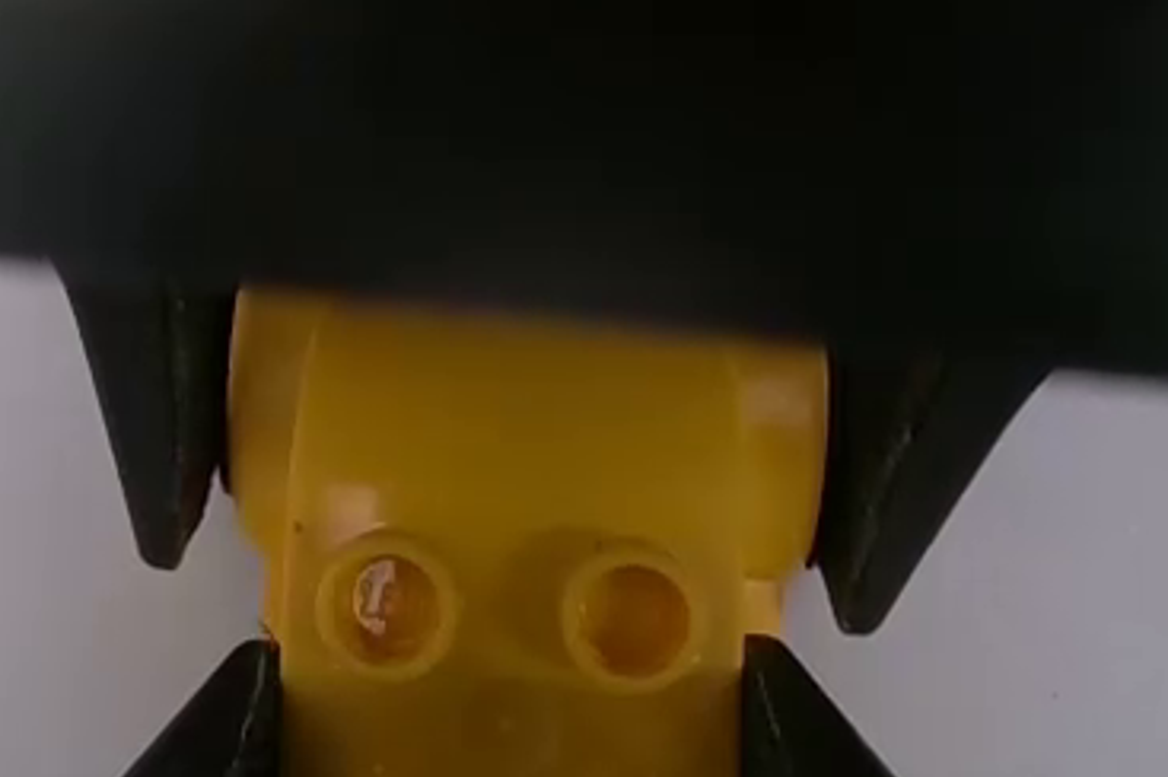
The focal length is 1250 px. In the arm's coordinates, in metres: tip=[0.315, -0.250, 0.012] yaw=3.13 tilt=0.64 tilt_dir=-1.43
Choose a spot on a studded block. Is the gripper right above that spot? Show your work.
Studded block: pixel (513, 765)
Going straight down, the gripper lands at: (482, 701)
Error right in the image ≈ 0.004 m
Error up in the image ≈ -0.002 m
Image right, in the arm's axes = (cos(yaw), sin(yaw)) = (cos(3.13), sin(3.13)) = (-1.000, 0.012)
Image up, in the arm's axes = (-sin(yaw), cos(yaw)) = (-0.012, -1.000)
Move = error right × image right + error up × image up = 0.004 × (-1.000, 0.012) + (-0.002) × (-0.012, -1.000) = (-0.004, 0.002) m
Goal = tip + move = (0.315, -0.250) + (-0.004, 0.002) = (0.311, -0.248) m
Length of the move = √((-0.004)² + 0.002²) = 0.004 m
Lined up (within 0.02 m)? 0.004 < 0.02, so yes
